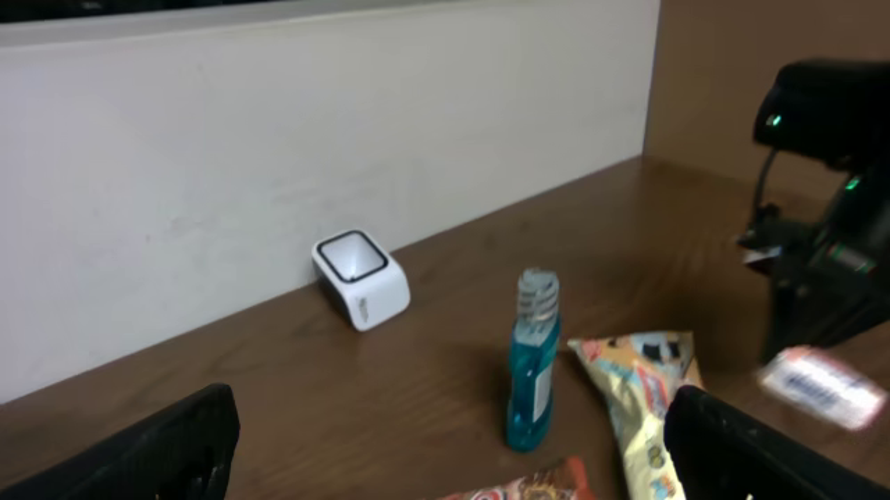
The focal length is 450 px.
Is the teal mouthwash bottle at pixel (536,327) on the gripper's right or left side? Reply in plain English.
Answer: With the gripper as reference, the teal mouthwash bottle at pixel (536,327) sits to the right.
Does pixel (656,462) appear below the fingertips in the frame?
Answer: Yes.
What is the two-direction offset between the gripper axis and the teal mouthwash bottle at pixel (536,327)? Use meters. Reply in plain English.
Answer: The alignment correction needed for the teal mouthwash bottle at pixel (536,327) in the tool frame is 0.071 meters right and 0.143 meters down.
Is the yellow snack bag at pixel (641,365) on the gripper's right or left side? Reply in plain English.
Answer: With the gripper as reference, the yellow snack bag at pixel (641,365) sits to the right.
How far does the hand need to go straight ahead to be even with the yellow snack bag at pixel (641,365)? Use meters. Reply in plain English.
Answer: Moving straight along its axis, the tool tip reaches the level of the yellow snack bag at pixel (641,365) after 0.271 meters.
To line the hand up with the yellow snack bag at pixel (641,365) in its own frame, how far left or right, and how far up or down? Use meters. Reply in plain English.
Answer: In the end effector's frame, pointing the fingers straight at the yellow snack bag at pixel (641,365) calls for a shift of 0.188 meters right and 0.219 meters down.
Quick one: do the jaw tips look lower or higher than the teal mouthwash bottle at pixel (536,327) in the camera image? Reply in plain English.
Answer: In the camera image, the jaw tips appear lower than the teal mouthwash bottle at pixel (536,327).
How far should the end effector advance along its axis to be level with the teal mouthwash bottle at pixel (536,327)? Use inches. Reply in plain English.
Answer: To be level with the teal mouthwash bottle at pixel (536,327), the gripper must still advance 9.0 inches.
